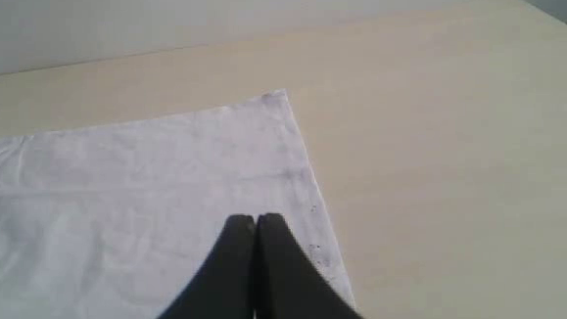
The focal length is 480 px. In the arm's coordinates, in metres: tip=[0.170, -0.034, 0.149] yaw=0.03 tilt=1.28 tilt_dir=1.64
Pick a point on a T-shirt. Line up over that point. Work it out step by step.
T-shirt: at (118, 195)
Where the gripper would land: below the image
Gap right in the image: about -0.139 m
Gap up in the image: about 0.218 m
Image right, in the arm's axes = (cos(yaw), sin(yaw)) = (cos(0.03), sin(0.03)) = (1.000, 0.030)
Image up, in the arm's axes = (-sin(yaw), cos(yaw)) = (-0.030, 1.000)
Move = gap right * image right + gap up * image up = -0.139 * (1.000, 0.030) + 0.218 * (-0.030, 1.000) = (-0.146, 0.214) m
Target = tip + move = (0.170, -0.034) + (-0.146, 0.214) = (0.024, 0.180) m
Length of the move = sqrt((-0.146)^2 + 0.214^2) = 0.259 m
Lined up to begin with (within 0.02 m)? 0.259 >= 0.02, so no
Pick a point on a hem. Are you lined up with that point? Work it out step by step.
Hem: at (299, 145)
Where the gripper would land: below the image
Gap right in the image: about 0.021 m
Gap up in the image: about 0.265 m
Image right, in the arm's axes = (cos(yaw), sin(yaw)) = (cos(0.03), sin(0.03)) = (1.000, 0.030)
Image up, in the arm's axes = (-sin(yaw), cos(yaw)) = (-0.030, 1.000)
Move = gap right * image right + gap up * image up = 0.021 * (1.000, 0.030) + 0.265 * (-0.030, 1.000) = (0.013, 0.266) m
Target = tip + move = (0.170, -0.034) + (0.013, 0.266) = (0.183, 0.232) m
Length of the move = sqrt(0.013^2 + 0.266^2) = 0.266 m
Lined up (within 0.02 m)? 0.266 >= 0.02, so no
